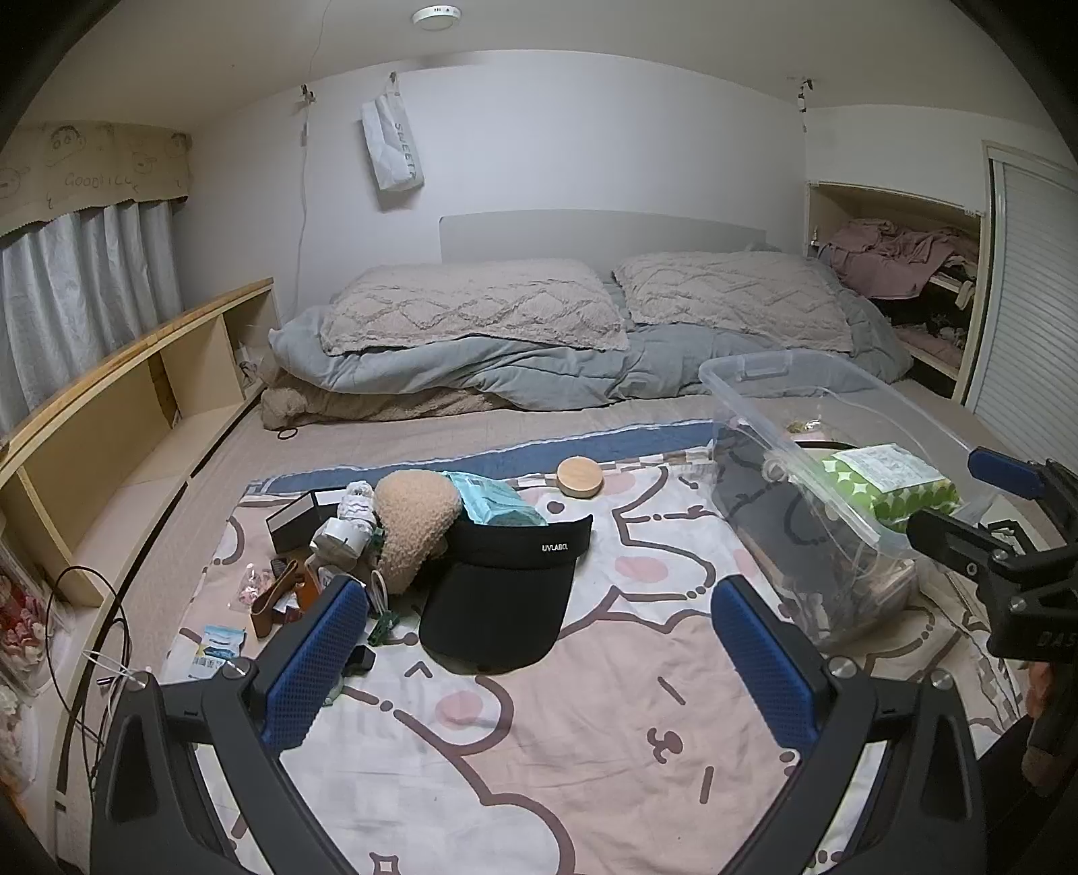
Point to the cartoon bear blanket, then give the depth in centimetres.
(540,775), 27.3cm
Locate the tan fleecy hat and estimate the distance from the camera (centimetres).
(411,526), 40.8cm
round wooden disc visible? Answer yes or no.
Yes
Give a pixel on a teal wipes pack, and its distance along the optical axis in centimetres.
(496,502), 49.9cm
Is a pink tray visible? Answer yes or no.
No
